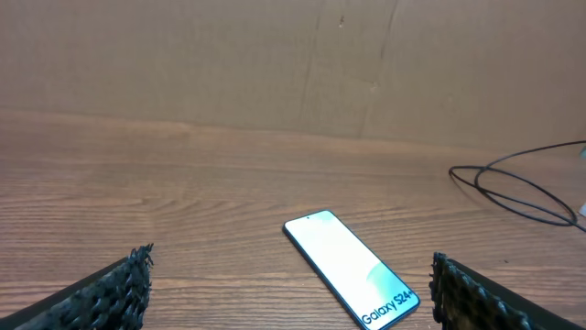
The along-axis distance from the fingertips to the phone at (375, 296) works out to 5.4 inches.
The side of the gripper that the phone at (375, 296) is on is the right.
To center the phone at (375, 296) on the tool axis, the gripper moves 3.2 inches right and 6.8 inches down.
